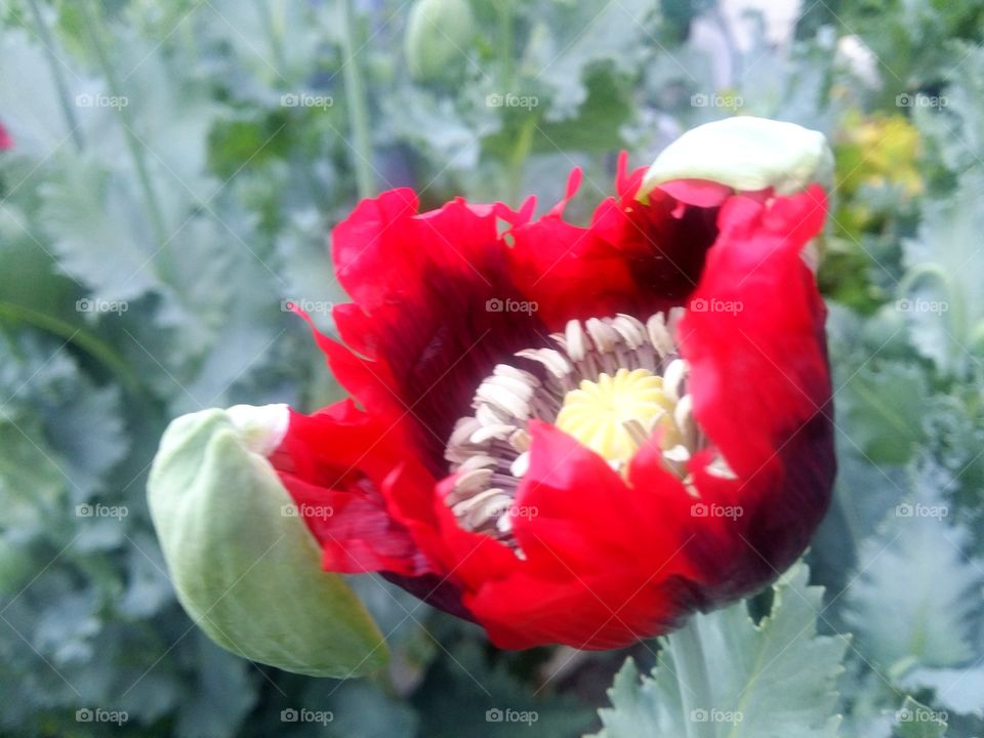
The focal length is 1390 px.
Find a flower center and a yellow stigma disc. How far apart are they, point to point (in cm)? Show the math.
Flower center: pixel (580, 404), depth ≈ 13.8 cm
Yellow stigma disc: pixel (615, 412), depth ≈ 13.6 cm
Difference across the image ≈ 0.3 cm
Depth difference = 13.8 − 13.6 = 0.2 cm
Total distance = √(difference across the image² + depth difference²) = √(0.3² + 0.2²) = 0.4 cm
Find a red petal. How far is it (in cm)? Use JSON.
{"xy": [763, 384], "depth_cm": 11.1}
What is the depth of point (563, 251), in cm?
14.1
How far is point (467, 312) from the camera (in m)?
0.147
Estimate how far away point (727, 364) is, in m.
0.110
